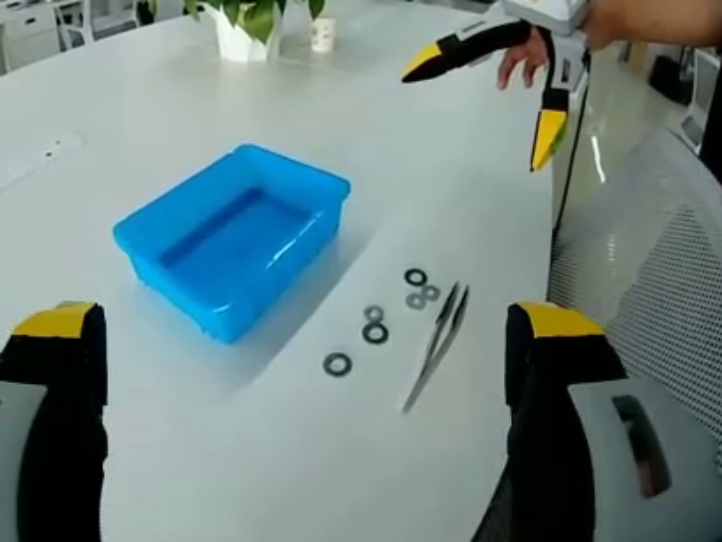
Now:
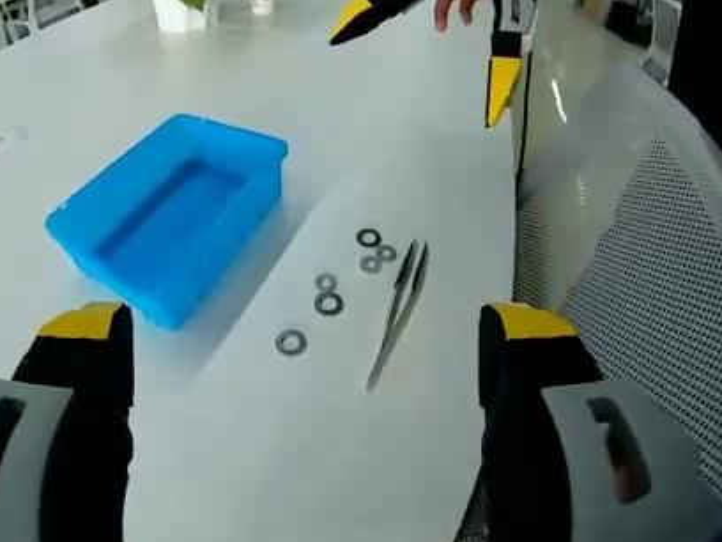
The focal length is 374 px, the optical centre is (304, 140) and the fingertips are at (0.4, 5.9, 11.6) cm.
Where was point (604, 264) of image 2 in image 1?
[625, 317]
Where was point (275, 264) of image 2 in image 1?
[328, 293]
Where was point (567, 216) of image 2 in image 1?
[596, 272]
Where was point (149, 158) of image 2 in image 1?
[215, 182]
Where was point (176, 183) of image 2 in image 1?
[237, 207]
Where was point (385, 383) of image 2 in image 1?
[420, 408]
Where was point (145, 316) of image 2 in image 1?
[202, 328]
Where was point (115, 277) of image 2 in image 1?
[176, 288]
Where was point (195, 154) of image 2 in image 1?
[257, 183]
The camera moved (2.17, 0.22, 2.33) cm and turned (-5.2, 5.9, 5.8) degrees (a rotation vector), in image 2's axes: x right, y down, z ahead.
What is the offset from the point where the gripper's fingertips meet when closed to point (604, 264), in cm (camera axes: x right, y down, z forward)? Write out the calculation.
Match in image 1: (625, 317)
Lens distortion: too large to triangulate
Depth ≈ 18.3 cm
Right of the camera ≈ 20.5 cm
Down from the camera ≈ 8.5 cm
From the fingertips = (right, down, depth) − fingertips = (20.5, 8.5, 18.3) − (0.4, 5.9, 11.6) = (20.1, 2.6, 6.7) cm
Is that point where the fingertips would close? no
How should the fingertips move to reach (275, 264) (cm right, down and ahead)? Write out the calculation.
Match in image 1: (328, 293)
Lens distortion: too large to triangulate
Depth ≈ 26.1 cm
Right of the camera ≈ -2.1 cm
Down from the camera ≈ 9.1 cm
From the fingertips = (right, down, depth) − fingertips = (-2.1, 9.1, 26.1) − (0.4, 5.9, 11.6) = (-2.5, 3.2, 14.5) cm
Is that point where the fingertips would close? no
